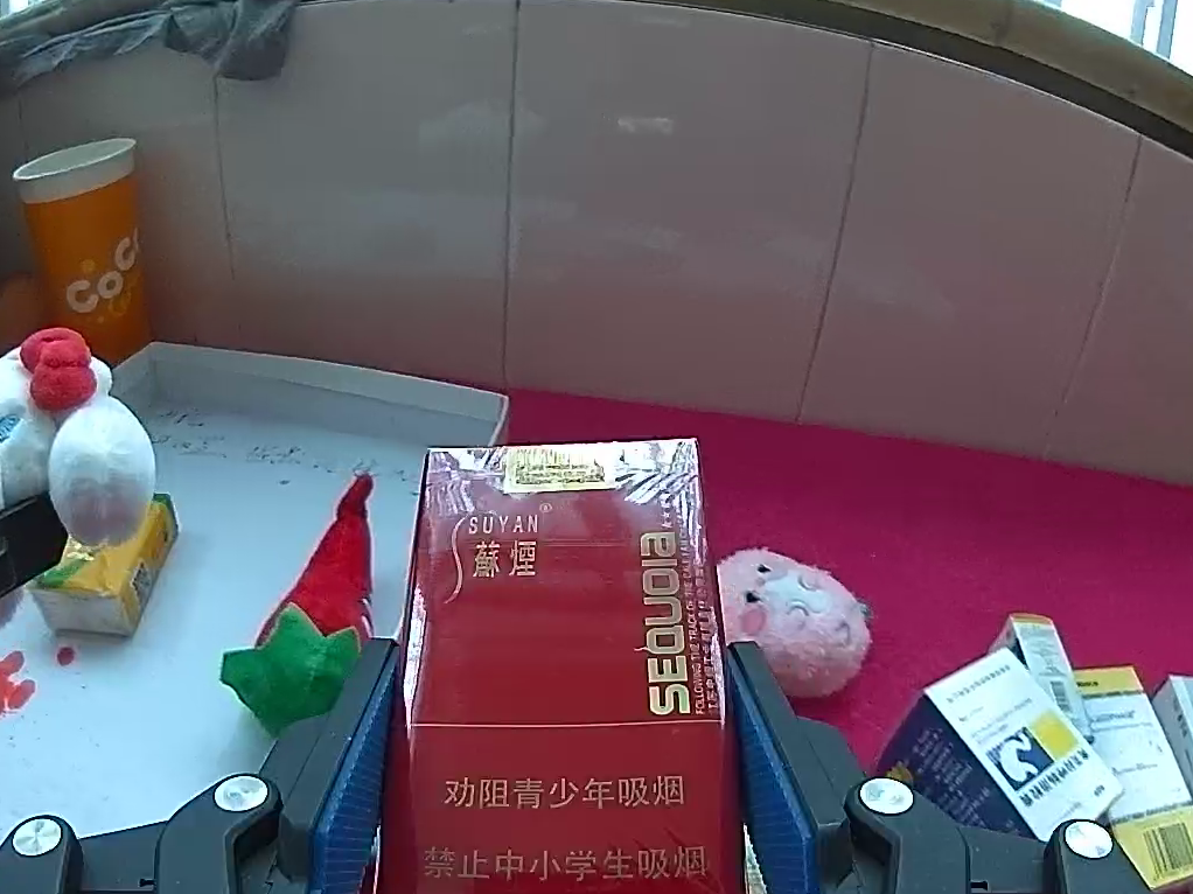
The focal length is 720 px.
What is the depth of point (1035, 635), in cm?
25.7
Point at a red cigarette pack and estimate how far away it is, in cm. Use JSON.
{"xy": [560, 683], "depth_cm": 10.4}
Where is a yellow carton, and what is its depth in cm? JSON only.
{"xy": [104, 582], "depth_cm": 26.1}
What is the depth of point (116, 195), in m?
0.355
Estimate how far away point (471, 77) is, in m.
0.358
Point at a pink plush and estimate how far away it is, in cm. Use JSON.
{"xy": [795, 619], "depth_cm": 26.2}
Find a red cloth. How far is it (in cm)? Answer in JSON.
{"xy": [1034, 517], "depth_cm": 38.2}
